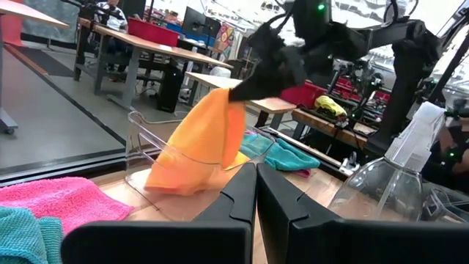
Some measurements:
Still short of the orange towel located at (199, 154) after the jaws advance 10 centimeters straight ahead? Yes
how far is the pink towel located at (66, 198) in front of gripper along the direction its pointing Approx. 5.9 inches
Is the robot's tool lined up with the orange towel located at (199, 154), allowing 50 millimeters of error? No
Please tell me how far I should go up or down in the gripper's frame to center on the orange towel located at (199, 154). 3.8 inches down
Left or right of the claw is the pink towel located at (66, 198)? Left
